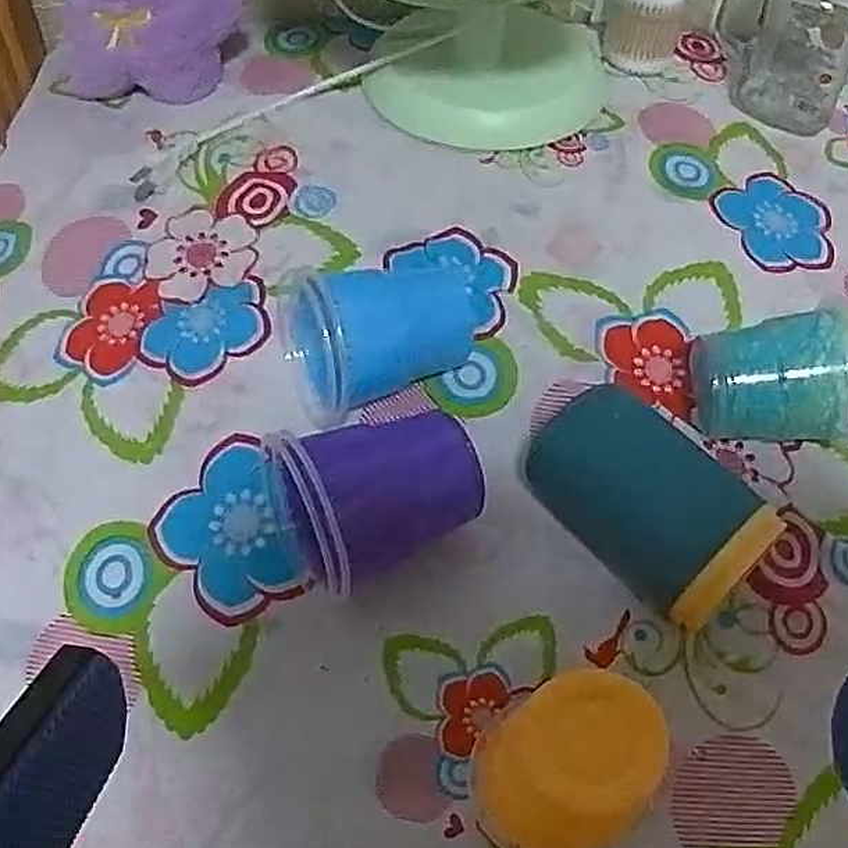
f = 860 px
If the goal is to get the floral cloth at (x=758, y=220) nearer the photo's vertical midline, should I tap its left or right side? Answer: Right
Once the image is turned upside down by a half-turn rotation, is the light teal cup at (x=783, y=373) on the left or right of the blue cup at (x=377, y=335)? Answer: Left
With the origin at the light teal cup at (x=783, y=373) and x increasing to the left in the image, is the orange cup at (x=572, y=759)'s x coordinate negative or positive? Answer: Positive
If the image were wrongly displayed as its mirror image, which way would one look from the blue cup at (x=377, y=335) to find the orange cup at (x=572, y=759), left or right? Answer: Left
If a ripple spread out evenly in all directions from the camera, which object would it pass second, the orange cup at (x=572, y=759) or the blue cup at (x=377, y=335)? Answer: The blue cup
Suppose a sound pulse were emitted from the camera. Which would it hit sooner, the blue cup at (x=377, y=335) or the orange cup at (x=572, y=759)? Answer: The orange cup
